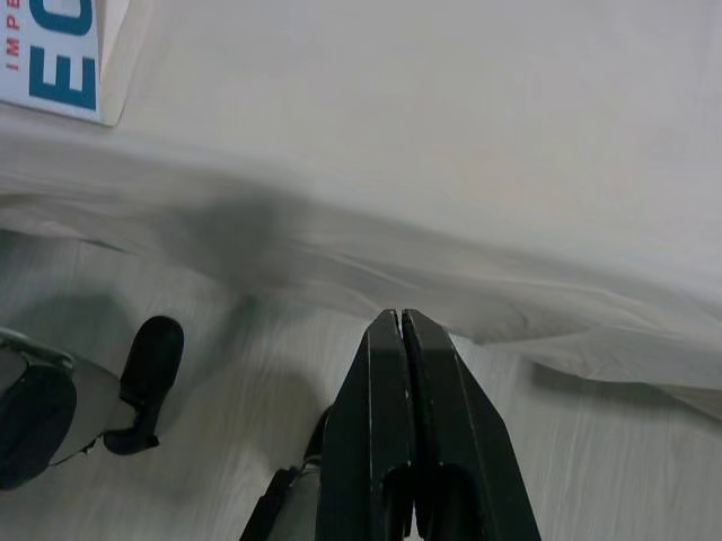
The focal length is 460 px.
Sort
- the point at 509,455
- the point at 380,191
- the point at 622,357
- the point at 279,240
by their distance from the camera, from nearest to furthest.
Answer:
the point at 509,455
the point at 380,191
the point at 279,240
the point at 622,357

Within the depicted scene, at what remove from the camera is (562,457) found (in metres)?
0.671

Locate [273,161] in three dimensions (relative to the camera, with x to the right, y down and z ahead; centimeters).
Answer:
(-4.7, -5.6, 24.6)

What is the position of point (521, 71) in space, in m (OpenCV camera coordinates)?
(0.089, -0.107, 0.249)

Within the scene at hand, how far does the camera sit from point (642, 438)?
27.23 inches

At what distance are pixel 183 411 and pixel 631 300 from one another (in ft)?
2.013

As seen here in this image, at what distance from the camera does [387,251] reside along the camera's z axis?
0.264 m

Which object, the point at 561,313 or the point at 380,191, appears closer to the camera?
the point at 380,191

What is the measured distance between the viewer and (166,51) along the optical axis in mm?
247

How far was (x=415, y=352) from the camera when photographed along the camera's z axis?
0.275 feet

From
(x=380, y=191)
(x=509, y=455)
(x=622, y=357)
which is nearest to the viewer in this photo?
(x=509, y=455)

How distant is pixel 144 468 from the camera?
2.123 ft

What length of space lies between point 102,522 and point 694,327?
74.6cm

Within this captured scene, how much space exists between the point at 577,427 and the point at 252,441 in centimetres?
48.9

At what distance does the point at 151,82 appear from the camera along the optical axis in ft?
0.807

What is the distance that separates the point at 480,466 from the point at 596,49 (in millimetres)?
267

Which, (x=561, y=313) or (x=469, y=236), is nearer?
(x=469, y=236)

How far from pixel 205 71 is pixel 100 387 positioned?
35.5cm

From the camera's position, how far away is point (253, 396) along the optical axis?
2.202ft

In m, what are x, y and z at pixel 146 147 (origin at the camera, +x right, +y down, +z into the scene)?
(-0.120, -0.066, 0.251)

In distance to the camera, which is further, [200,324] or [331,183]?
[200,324]

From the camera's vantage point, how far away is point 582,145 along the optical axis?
24.6cm

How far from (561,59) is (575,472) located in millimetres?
626
